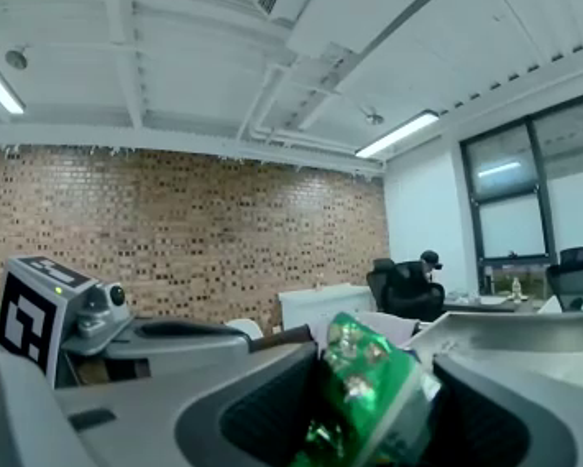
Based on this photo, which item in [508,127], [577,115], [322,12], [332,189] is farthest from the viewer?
[332,189]

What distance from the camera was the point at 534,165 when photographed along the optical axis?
1.83 metres

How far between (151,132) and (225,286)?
200.6 cm

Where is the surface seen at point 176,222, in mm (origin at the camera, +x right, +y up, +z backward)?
(-1337, 116, -2954)

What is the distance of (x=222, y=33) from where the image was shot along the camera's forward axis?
1718 millimetres

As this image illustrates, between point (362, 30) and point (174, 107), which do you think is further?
point (174, 107)

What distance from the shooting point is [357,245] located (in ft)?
11.96

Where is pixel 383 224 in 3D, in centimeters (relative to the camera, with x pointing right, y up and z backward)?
(146.2, 14.4, -381.9)

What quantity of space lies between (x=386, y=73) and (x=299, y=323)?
2875 millimetres

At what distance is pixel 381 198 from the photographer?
12.642 ft

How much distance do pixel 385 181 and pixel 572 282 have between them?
3.08 m

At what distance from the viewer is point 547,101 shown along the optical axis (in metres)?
1.51

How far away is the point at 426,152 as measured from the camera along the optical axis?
2.99m

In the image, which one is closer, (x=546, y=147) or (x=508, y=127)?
(x=546, y=147)

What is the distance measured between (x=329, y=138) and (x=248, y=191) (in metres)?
1.23

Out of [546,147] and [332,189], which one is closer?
[546,147]

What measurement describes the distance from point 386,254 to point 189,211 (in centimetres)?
288.1

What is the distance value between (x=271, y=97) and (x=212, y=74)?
0.64 m

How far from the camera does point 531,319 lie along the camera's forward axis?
0.972 ft

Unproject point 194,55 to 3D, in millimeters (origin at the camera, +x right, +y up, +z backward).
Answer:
(-934, 1502, -1950)

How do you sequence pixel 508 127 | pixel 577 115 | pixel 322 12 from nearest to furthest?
pixel 322 12
pixel 577 115
pixel 508 127

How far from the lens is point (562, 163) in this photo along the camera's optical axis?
5.031 ft

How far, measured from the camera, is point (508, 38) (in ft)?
4.05
